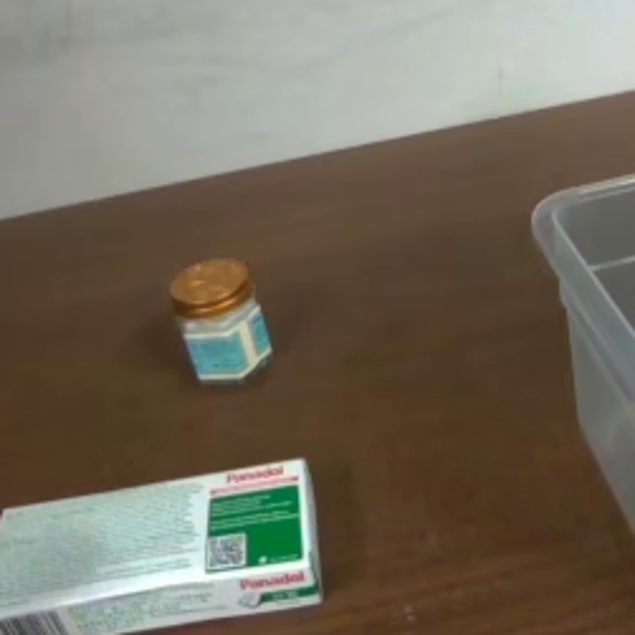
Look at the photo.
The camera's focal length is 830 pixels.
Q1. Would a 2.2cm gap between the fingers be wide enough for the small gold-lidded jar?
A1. No.

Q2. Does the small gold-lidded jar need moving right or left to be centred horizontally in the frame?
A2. right

